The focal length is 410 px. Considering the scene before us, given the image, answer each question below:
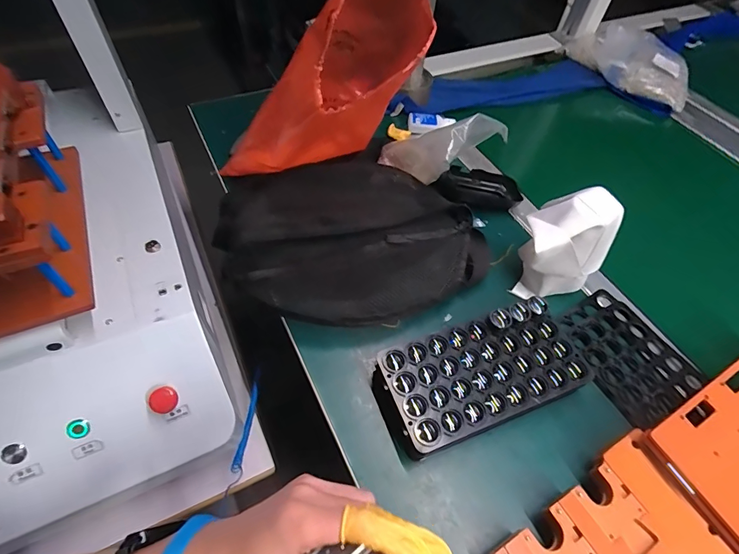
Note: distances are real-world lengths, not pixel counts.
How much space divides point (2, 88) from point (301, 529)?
1.660 ft

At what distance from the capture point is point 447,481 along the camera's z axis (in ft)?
1.207

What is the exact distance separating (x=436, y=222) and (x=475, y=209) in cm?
10.4

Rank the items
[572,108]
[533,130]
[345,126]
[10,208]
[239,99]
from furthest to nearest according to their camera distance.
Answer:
[533,130] > [572,108] > [239,99] > [345,126] > [10,208]

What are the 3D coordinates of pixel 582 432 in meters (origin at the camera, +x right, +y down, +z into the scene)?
(0.213, 0.155, 0.404)

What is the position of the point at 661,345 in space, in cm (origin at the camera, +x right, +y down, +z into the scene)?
(32.9, 7.7, 45.8)

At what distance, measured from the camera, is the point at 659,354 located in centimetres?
44.9

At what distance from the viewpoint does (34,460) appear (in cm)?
42.7

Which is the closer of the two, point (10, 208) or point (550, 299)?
point (10, 208)

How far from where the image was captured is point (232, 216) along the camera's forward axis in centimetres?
50.6

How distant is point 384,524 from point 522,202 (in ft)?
1.484

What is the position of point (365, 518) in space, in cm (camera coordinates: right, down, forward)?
(-0.2, 14.3, 24.0)

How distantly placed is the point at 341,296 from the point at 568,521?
29.7 centimetres

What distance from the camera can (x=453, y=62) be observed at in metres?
0.808

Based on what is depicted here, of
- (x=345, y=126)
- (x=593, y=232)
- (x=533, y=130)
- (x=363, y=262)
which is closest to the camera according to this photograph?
(x=593, y=232)

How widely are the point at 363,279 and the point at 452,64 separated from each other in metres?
0.564

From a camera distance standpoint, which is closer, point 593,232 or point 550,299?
point 593,232

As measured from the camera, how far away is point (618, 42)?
807 mm

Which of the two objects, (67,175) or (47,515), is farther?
(67,175)

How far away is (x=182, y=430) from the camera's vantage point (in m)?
0.476

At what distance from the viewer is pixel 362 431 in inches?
15.31

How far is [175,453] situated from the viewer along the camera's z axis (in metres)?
0.476

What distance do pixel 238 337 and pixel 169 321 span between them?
0.590 ft
